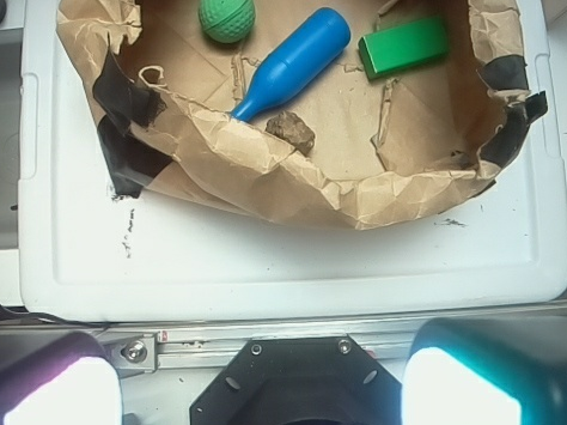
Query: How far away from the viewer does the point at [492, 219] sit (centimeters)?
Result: Approximately 30.8 cm.
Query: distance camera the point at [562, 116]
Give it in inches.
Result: It's 12.7 in away.
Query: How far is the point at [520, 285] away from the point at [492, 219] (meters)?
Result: ~0.055 m
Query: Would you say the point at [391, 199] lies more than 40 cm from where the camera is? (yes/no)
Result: no
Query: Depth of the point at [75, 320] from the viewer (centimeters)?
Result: Close to 28.2 cm.
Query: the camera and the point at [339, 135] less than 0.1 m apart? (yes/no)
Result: no
